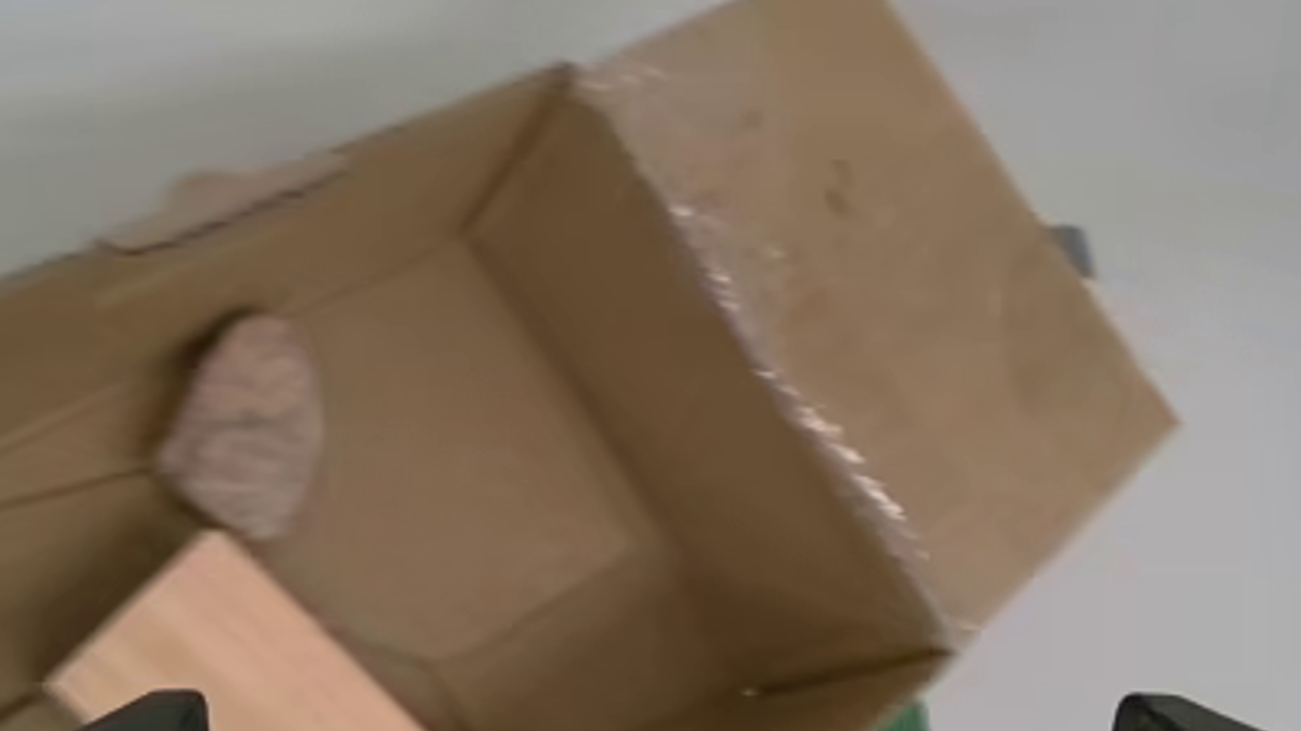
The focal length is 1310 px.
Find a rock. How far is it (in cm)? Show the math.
Pixel: (239, 451)
Opposite edges: (189, 394), (316, 453)
Apparent span = √((316 − 189)² + (453 − 394)²) = 140 px
Real span ≈ 4.2 cm
Depth = focal length × real span ÷ apparent span = 1310 × 4.2 ÷ 140 = 39.3 cm
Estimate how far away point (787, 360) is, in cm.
35.5
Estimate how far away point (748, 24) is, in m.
0.349
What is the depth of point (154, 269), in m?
0.322
